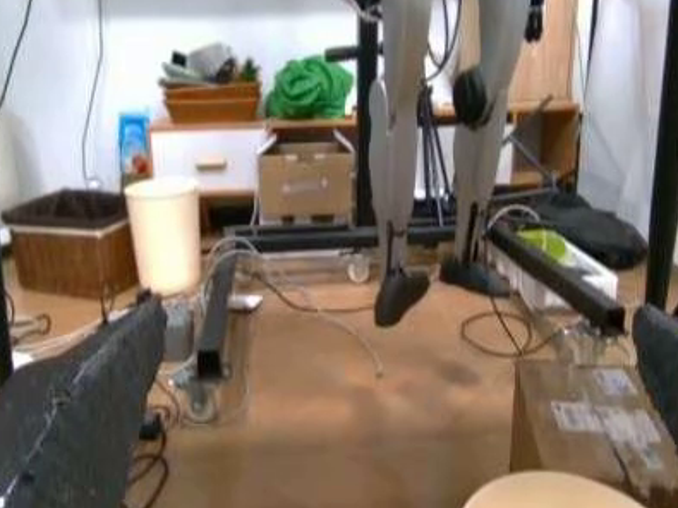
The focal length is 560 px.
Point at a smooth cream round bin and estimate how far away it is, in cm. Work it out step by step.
Position in the image: (163, 205)
Edge pixels: (132, 242), (198, 231)
Apparent size = √((198 - 132)² + (242 - 231)²) = 67 px
Physical size ≈ 21.4 cm
Distance from the camera = focal length · physical size / apparent size = 560 · 21.4 / 67 = 178.9 cm
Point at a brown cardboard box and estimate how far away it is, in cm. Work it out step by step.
Position in the image: (304, 179)
Edge pixels: (260, 181), (352, 181)
Apparent size = 352 - 260 = 92 px
Physical size ≈ 34.9 cm
Distance from the camera = focal length · physical size / apparent size = 560 · 34.9 / 92 = 212.4 cm
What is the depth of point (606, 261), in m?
1.983
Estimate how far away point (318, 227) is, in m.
2.008
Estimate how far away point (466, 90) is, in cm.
120.4
